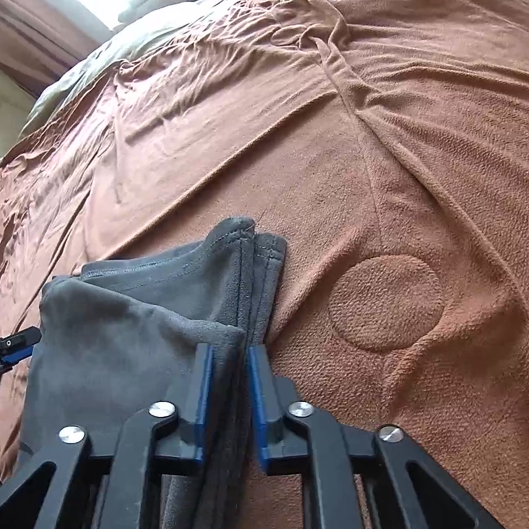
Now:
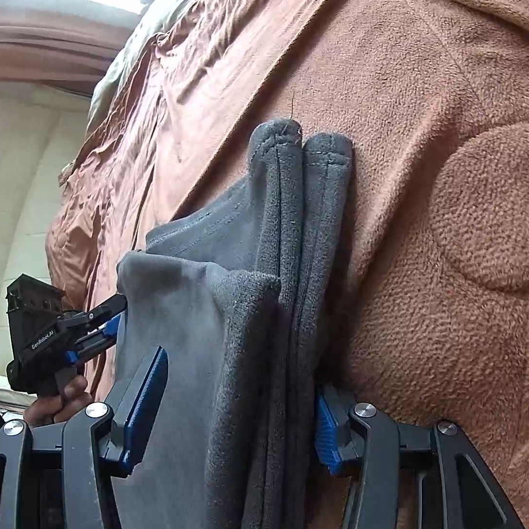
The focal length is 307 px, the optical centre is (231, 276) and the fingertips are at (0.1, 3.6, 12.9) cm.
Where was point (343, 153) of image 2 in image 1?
[280, 251]
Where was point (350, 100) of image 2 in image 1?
[290, 208]
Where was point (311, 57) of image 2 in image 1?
[268, 157]
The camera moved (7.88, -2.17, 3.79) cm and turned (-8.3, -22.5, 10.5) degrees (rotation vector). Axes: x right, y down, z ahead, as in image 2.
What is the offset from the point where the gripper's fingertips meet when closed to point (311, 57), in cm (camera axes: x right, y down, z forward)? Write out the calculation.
Match in image 1: (268, 157)
Lens distortion: too large to triangulate
Depth by eye ≈ 14.2 cm
Right of the camera ≈ 4.7 cm
Down from the camera ≈ -12.9 cm
From the fingertips = (right, down, depth) - fingertips = (4.7, -12.9, 14.2) - (0.1, 3.6, 12.9) = (4.6, -16.5, 1.3) cm
Between the fingers? no
